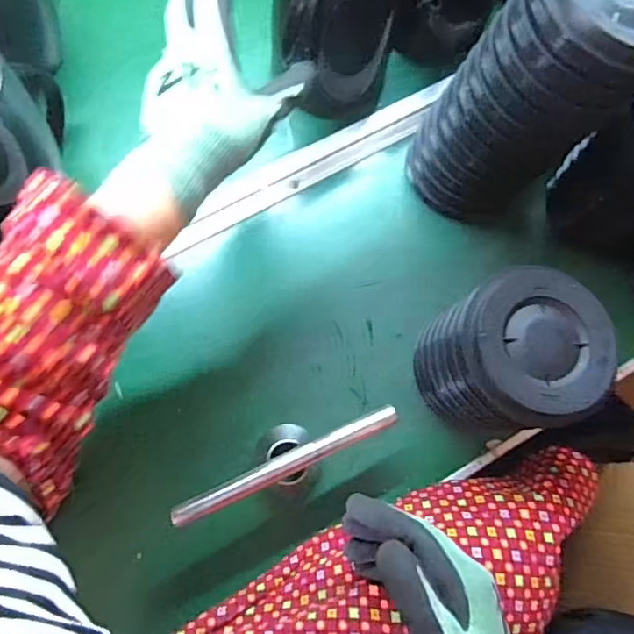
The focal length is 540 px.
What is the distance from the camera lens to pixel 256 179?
57.0 centimetres

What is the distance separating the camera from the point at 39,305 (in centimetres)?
30.1

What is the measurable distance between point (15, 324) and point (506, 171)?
428mm

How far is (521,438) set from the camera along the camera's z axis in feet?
1.738

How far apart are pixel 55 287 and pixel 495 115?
0.366m

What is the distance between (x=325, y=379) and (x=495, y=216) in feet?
0.776

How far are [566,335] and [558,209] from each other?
0.226m

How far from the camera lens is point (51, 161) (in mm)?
497

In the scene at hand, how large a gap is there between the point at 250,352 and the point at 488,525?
0.264m

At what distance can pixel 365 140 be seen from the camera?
58.3cm

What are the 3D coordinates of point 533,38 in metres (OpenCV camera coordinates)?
(0.160, -0.207, 0.387)

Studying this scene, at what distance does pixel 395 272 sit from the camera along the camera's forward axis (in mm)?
554

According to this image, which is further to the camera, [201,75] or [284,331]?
[284,331]

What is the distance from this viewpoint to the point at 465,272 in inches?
21.48

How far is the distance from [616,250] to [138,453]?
51.7 cm

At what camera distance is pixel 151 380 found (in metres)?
0.526

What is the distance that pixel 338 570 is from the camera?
17.52 inches

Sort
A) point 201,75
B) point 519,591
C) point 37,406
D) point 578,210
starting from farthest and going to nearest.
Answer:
point 578,210, point 519,591, point 201,75, point 37,406

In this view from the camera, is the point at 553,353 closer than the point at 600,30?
No

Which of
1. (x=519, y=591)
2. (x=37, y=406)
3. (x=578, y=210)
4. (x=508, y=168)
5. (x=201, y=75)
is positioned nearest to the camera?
(x=37, y=406)

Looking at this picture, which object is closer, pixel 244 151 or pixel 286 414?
pixel 244 151

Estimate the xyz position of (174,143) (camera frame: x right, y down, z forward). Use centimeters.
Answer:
(-9.2, -11.4, 34.2)

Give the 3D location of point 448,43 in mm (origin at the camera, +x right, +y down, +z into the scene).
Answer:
(148, -310, 589)
